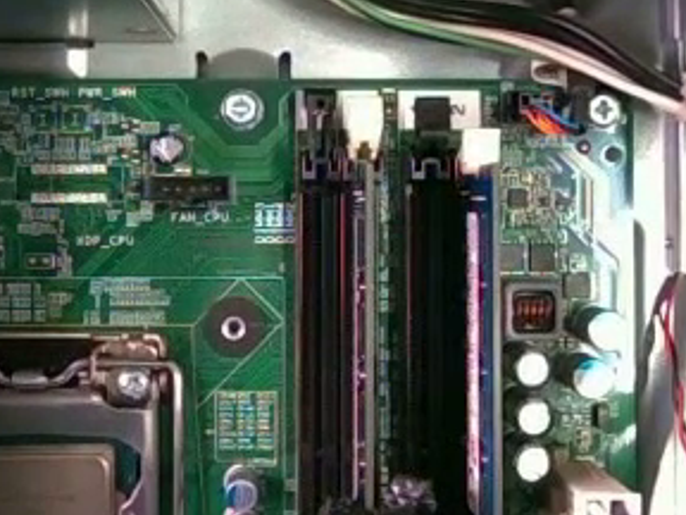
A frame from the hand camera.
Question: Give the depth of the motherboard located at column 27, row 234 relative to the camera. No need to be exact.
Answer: about 19 cm

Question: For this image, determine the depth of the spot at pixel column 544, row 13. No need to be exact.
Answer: about 19 cm

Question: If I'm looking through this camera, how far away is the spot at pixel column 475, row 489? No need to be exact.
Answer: about 18 cm

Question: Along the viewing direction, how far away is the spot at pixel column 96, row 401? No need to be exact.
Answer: about 18 cm

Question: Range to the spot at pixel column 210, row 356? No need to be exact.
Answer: about 19 cm

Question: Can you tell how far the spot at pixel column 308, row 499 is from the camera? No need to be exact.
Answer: about 19 cm

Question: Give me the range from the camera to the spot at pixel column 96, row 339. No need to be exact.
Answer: about 19 cm

